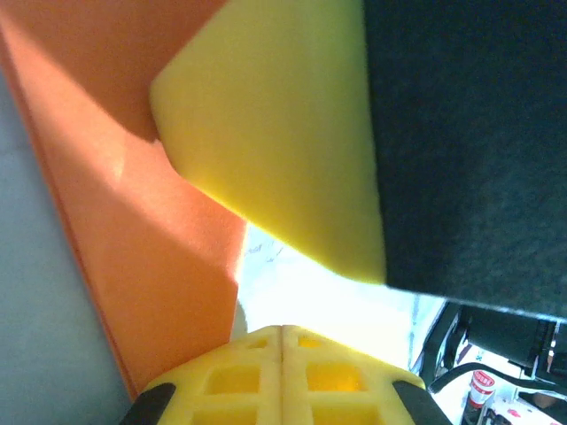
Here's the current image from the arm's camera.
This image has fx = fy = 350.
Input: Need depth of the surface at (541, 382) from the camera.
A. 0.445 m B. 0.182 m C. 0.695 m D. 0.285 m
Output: D
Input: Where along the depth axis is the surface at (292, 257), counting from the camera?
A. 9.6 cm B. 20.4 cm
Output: A
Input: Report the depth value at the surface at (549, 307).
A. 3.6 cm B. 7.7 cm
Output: A
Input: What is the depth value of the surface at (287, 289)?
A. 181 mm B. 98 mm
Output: B
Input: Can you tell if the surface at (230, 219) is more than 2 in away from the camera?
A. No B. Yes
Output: B
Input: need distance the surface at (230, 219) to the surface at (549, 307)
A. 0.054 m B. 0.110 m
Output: A
